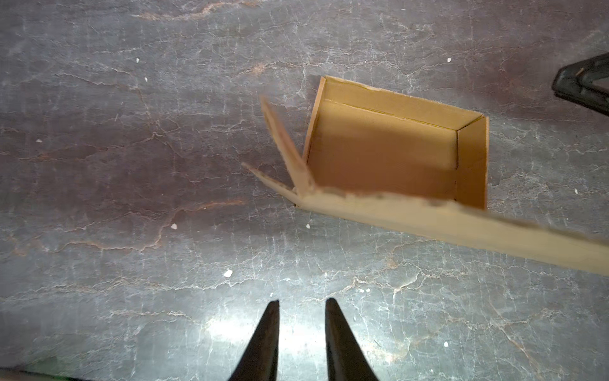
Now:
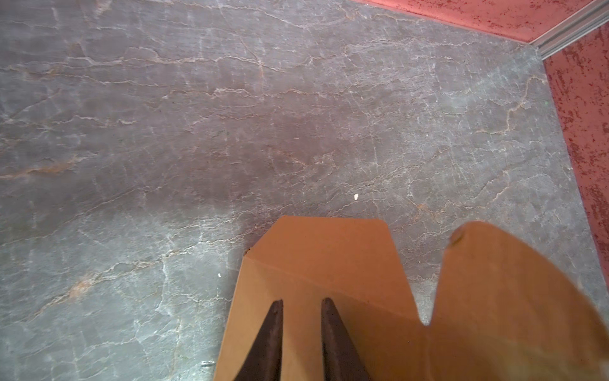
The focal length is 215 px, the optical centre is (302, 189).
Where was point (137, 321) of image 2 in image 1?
[285, 96]
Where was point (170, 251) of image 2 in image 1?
[308, 62]
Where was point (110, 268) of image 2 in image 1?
[274, 62]
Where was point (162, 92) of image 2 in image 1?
out of view
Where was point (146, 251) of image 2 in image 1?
[294, 58]
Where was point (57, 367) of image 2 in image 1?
[243, 105]
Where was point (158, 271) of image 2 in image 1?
[300, 72]
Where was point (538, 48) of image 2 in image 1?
out of view
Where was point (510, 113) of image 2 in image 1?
out of view
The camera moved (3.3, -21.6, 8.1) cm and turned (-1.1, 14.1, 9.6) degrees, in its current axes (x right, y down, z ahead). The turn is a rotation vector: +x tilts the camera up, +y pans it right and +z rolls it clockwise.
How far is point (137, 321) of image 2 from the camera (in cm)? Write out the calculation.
Same point in image 1: (285, 96)
Lens distortion: small, but non-square pixels can throw off triangulation
Depth by eye ≈ 18.4 cm
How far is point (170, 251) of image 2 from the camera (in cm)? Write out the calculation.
Same point in image 1: (308, 62)
Lens distortion: small, but non-square pixels can throw off triangulation
Depth by eye ≈ 20.1 cm
